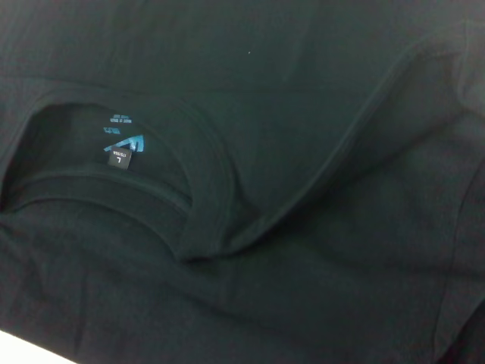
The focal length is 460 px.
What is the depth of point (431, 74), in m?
0.246
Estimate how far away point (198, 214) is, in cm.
27.7
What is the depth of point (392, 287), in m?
0.215
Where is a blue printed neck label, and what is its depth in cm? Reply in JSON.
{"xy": [122, 136], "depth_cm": 32.4}
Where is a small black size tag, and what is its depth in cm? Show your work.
Location: (122, 159)
Endpoints: (117, 167), (122, 147)
Size in the image = √((122 − 117)² + (167 − 147)²) = 21 px
True size ≈ 1.4 cm
Depth = focal length × true size / size in the image = 460 × 1.4 / 21 = 30.7 cm
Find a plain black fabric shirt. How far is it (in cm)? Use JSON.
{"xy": [318, 152], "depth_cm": 25.9}
